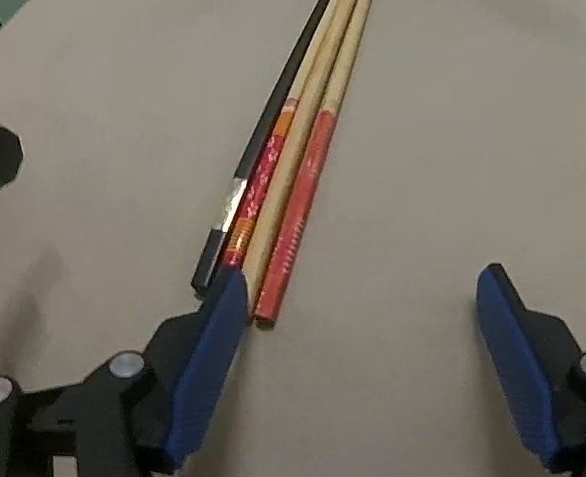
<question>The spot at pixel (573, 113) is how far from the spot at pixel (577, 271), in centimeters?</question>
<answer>6.5 centimeters</answer>
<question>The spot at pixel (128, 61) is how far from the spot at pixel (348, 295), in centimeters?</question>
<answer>16.9 centimeters</answer>
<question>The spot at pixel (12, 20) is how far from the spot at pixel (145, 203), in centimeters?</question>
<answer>27.0 centimeters</answer>
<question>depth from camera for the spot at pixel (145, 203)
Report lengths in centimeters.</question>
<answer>16.8 centimeters</answer>
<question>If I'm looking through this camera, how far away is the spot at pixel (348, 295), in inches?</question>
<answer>5.2 inches</answer>
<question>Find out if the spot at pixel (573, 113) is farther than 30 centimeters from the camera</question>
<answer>no</answer>
